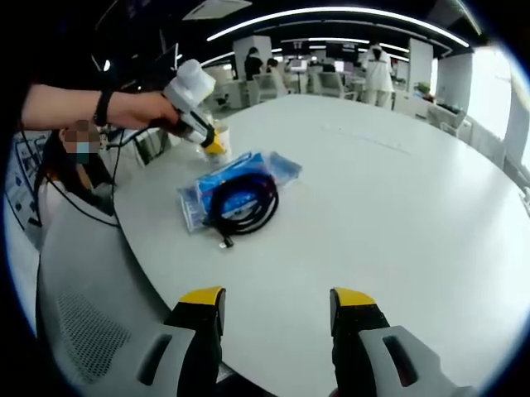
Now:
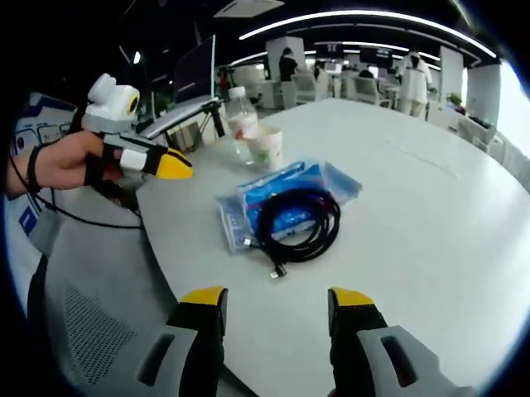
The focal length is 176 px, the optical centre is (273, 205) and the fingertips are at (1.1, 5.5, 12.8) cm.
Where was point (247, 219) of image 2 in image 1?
[201, 204]
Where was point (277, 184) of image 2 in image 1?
[226, 172]
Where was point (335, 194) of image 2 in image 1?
[277, 176]
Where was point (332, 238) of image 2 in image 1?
[272, 213]
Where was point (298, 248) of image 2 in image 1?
[242, 222]
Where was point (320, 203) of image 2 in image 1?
[263, 184]
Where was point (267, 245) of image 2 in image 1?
[216, 222]
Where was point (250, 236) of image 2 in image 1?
[204, 217]
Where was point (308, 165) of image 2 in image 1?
[253, 154]
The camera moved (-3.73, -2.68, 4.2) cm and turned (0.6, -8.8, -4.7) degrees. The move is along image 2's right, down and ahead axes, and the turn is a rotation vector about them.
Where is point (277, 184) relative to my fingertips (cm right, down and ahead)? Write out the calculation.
Match in image 1: (226, 172)
Lens distortion: too large to triangulate
Depth by eye ≈ 26.3 cm
Right of the camera ≈ 0.6 cm
Down from the camera ≈ -3.3 cm
From the fingertips = (right, down, depth) − fingertips = (0.6, -3.3, 26.3) − (1.1, 5.5, 12.8) = (-0.5, -8.8, 13.5) cm
Would the fingertips close on that exact spot? no
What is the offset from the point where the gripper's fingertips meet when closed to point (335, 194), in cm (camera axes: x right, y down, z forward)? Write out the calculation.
Match in image 1: (277, 176)
Lens distortion: too large to triangulate
Depth by eye ≈ 24.8 cm
Right of the camera ≈ 9.3 cm
Down from the camera ≈ -1.6 cm
From the fingertips = (right, down, depth) − fingertips = (9.3, -1.6, 24.8) − (1.1, 5.5, 12.8) = (8.2, -7.1, 12.0) cm
Would the fingertips close on that exact spot? no
